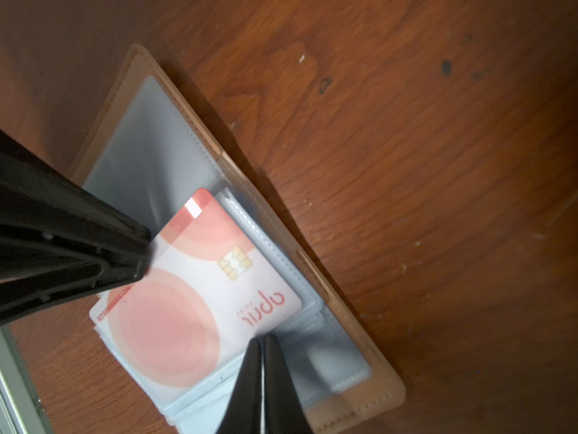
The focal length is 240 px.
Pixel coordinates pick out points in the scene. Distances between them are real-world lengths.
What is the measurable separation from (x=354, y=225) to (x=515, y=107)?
51 mm

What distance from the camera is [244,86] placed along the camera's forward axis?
0.091m

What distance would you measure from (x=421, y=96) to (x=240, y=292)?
3.41 inches

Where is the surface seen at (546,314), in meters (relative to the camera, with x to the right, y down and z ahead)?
(0.070, 0.025, 0.076)

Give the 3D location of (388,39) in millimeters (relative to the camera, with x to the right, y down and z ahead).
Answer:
(30, -51, 77)

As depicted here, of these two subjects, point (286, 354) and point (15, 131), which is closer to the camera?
point (286, 354)

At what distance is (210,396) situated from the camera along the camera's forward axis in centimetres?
10.9

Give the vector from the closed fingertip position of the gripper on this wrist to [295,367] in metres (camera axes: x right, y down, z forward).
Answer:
(0.013, 0.007, 0.003)

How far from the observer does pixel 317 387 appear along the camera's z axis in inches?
3.79

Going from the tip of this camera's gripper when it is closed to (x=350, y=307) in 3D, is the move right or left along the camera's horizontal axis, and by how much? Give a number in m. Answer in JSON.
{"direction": "right", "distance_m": 0.033}

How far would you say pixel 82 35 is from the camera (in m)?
0.111

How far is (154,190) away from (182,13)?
0.229ft

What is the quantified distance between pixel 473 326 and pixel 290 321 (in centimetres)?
5.7

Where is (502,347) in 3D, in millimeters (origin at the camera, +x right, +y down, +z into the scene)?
(62, 36, 80)

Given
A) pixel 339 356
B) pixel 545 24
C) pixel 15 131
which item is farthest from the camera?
pixel 15 131

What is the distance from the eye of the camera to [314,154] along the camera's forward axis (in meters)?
0.087

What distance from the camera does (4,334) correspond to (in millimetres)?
185

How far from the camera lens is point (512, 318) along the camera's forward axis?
0.078m

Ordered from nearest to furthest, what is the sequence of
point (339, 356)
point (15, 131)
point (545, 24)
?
1. point (545, 24)
2. point (339, 356)
3. point (15, 131)

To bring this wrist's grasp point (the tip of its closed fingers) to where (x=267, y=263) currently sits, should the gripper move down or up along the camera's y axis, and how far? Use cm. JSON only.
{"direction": "up", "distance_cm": 3.2}

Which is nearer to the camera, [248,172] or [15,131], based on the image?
[248,172]

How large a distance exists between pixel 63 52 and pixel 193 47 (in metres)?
0.085

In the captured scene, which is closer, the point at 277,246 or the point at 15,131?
the point at 277,246

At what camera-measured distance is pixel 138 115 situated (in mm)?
104

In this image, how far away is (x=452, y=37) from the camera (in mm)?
73

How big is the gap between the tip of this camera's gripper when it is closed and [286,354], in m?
0.010

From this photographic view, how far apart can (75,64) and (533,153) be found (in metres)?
0.191
